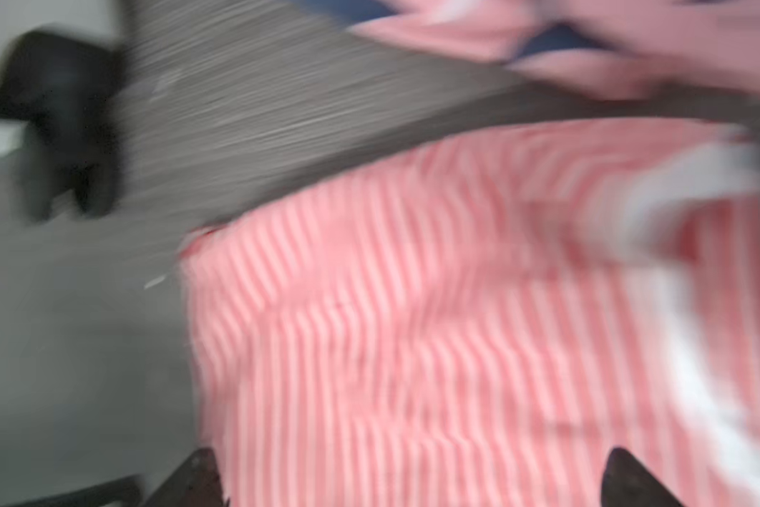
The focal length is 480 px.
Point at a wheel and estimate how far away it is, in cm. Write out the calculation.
Position in the image: (35, 160)
Edges: (37, 124), (37, 222)
Apparent span = 222 - 124 = 98 px
True span ≈ 5.6 cm
Distance = focal length × true span / apparent span = 480 × 5.6 / 98 = 27.4 cm
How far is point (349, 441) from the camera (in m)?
0.216
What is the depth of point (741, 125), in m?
0.163
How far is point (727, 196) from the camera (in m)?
0.162
